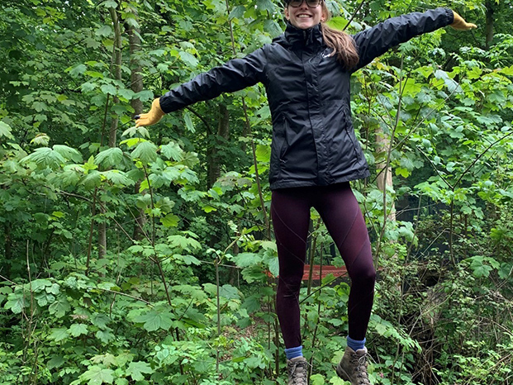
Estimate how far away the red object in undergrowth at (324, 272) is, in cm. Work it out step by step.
Endpoints: (303, 272), (346, 272)
Actual size ≈ 37.8 cm
Size in the image = 346 - 303 = 43 px
Focal length ≈ 480 px
Distance from the camera = focal length × actual size / size in the image = 480 × 37.8 / 43 = 422.0 cm
